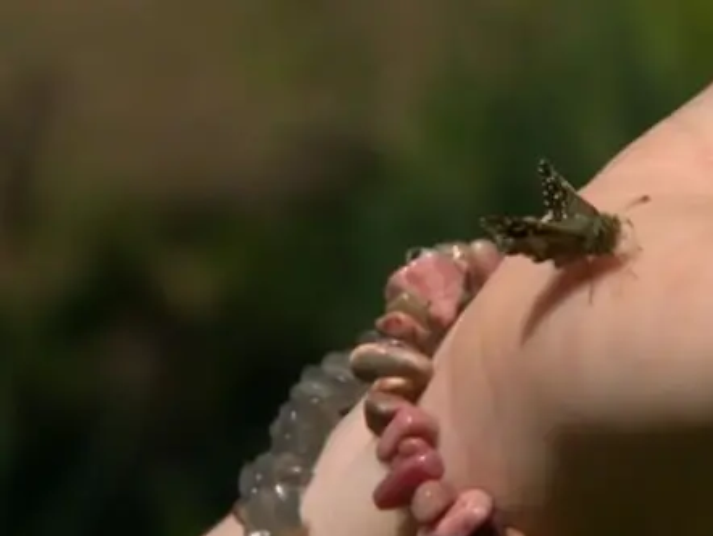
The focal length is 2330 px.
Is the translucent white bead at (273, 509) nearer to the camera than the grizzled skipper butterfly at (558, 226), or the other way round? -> The closer one is the grizzled skipper butterfly.
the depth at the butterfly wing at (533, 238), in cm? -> Somewhere near 24 cm.
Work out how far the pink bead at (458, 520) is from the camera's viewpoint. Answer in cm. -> Close to 25 cm.
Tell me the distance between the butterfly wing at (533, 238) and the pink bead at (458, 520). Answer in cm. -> It's about 3 cm.
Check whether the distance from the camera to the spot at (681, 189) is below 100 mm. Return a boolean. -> false
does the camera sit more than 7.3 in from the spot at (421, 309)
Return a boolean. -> true
